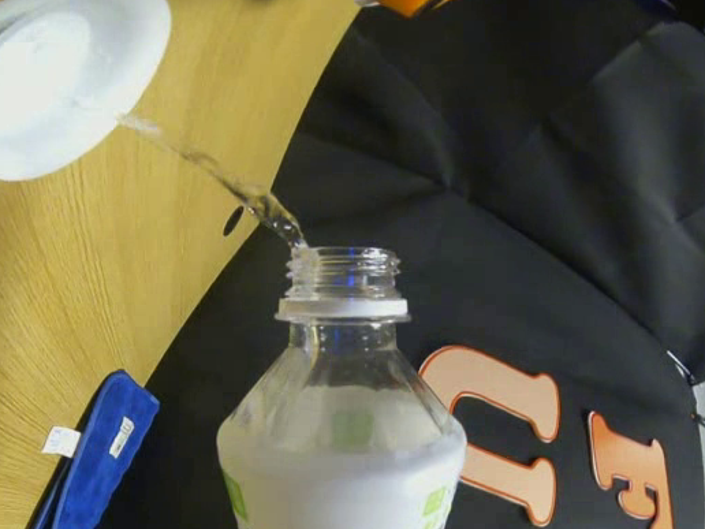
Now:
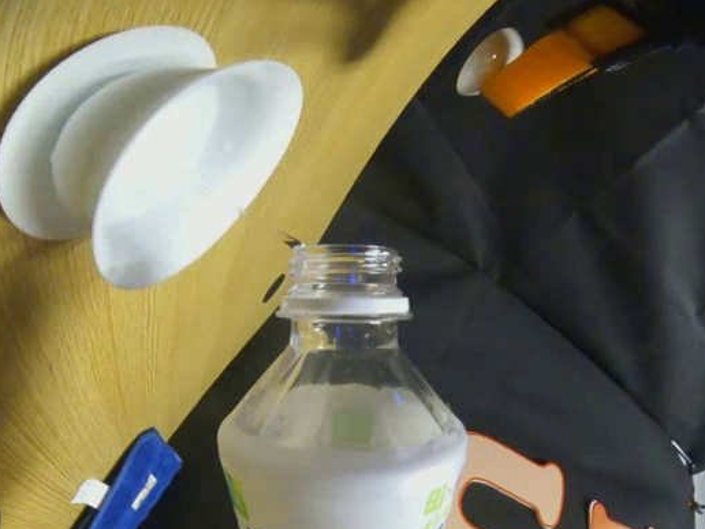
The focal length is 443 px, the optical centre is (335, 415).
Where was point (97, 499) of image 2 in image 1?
[70, 448]
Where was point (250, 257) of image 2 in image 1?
[196, 187]
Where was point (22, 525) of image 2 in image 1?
out of view
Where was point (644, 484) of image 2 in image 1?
[642, 396]
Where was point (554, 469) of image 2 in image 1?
[546, 380]
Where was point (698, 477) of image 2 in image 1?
[698, 389]
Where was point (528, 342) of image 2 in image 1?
[505, 256]
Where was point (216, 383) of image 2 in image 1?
[187, 323]
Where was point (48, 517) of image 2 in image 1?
[18, 469]
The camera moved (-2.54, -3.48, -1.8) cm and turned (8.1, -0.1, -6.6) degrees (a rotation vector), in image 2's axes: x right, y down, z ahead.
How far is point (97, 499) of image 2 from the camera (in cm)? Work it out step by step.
Match in image 1: (70, 448)
Lens distortion: too large to triangulate
Estimated depth ≈ 38.9 cm
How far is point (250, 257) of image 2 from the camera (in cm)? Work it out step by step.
Match in image 1: (196, 187)
Lens distortion: too large to triangulate
Estimated depth ≈ 43.5 cm
